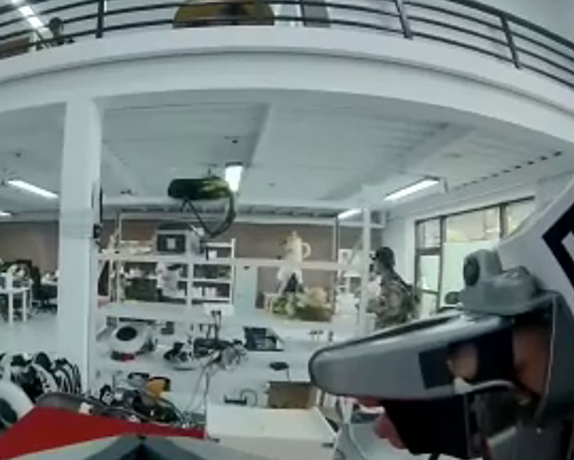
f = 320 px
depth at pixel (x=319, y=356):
191 millimeters
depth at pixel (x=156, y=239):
2315 millimeters
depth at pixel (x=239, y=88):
2296 millimeters
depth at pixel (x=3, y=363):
1393 millimeters
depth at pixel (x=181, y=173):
5053 millimeters
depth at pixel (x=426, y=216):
6634 millimeters
